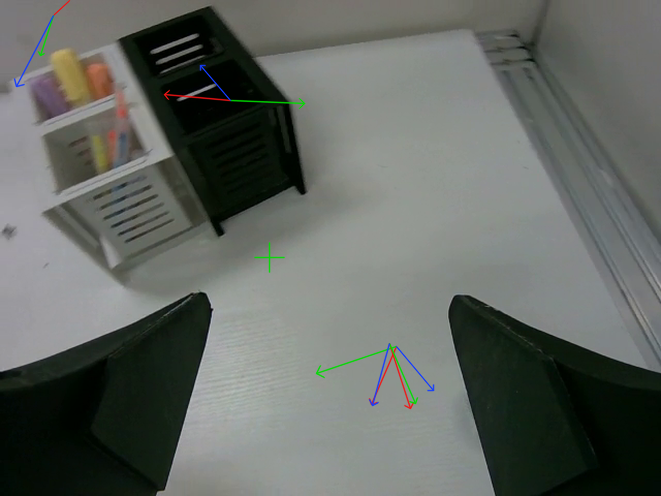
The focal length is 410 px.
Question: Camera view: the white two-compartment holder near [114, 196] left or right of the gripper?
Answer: The side of the gripper that the white two-compartment holder near [114, 196] is on is the left.

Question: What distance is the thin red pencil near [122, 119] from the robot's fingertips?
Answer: Right now, the thin red pencil near [122, 119] is 30 cm from the gripper tips.

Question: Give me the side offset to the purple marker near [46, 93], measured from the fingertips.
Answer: The side-to-side move that centers the gripper on the purple marker near [46, 93] is 27 cm left.

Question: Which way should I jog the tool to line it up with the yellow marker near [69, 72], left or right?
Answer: To bring the tool in line with the yellow marker near [69, 72], nudge it left.

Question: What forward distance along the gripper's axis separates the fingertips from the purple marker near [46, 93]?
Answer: The gripper's remaining advance to be level with the purple marker near [46, 93] is 28 cm.

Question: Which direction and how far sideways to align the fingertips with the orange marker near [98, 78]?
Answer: Centering the tool tip on the orange marker near [98, 78] calls for a sideways translation of 23 cm left.

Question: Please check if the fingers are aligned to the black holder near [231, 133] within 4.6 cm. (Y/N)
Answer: N

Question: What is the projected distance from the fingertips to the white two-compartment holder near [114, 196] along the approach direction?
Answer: Ignoring sideways offset, the white two-compartment holder near [114, 196] is ahead of the fingertips along the gripper's pointing direction by 17 cm.

